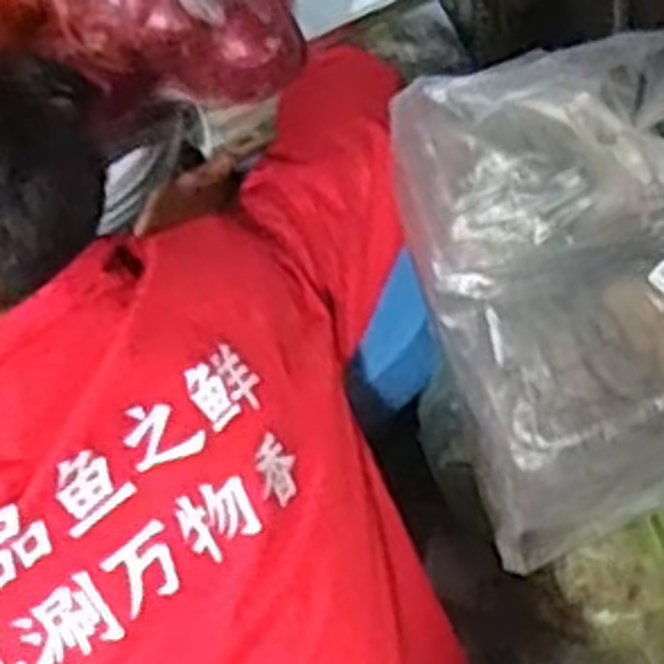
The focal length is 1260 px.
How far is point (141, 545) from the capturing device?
79.3 centimetres

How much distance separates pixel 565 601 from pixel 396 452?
0.741ft

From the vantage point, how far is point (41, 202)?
816mm

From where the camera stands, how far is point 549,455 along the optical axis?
3.050ft

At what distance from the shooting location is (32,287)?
82.1 cm

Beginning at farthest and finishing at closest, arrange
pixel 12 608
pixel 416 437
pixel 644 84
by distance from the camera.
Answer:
pixel 416 437, pixel 644 84, pixel 12 608

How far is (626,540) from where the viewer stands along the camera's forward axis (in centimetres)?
104.6

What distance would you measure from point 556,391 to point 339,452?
0.547 feet

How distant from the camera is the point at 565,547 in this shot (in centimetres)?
101.4

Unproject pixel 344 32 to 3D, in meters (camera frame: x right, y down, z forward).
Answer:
(0.013, -0.296, 1.255)

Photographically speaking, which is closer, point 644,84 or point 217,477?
point 217,477

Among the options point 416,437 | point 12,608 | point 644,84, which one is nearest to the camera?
point 12,608

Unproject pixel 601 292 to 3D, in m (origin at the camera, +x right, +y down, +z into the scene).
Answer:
(0.210, -0.031, 0.968)

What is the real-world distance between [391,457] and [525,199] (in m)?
0.383

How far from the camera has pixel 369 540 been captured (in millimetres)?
902

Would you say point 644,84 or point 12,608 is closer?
point 12,608

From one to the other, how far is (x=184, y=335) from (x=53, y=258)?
9.4 centimetres

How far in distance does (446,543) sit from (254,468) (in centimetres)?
43.2

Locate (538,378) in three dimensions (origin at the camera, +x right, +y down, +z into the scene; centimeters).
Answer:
(15.4, 3.5, 93.1)

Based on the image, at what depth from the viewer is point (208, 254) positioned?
0.893 meters

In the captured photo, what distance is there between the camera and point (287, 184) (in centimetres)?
103.7

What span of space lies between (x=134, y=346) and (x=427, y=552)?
50.2 centimetres

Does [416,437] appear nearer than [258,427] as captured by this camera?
No
